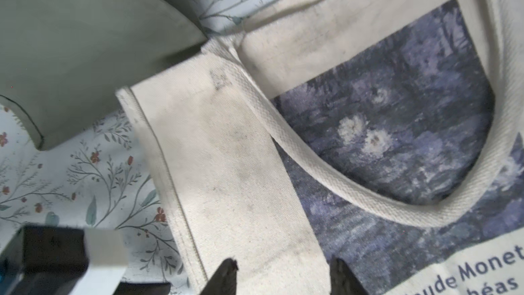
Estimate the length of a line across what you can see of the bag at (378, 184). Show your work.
Physical size ≈ 26.0 cm
Edges: (185, 263), (517, 128)
Apparent size = √((517 - 185)² + (263 - 128)²) = 358 px
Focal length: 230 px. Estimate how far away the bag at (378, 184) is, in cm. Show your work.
Depth = focal length · physical size / apparent size = 230 · 26.0 / 358 = 16.7 cm
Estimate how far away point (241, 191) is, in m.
0.178
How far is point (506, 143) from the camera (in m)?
0.154
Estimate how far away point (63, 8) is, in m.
0.158
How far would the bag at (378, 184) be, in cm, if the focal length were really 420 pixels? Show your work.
Depth = focal length · physical size / apparent size = 420 · 26.0 / 358 = 30.5 cm
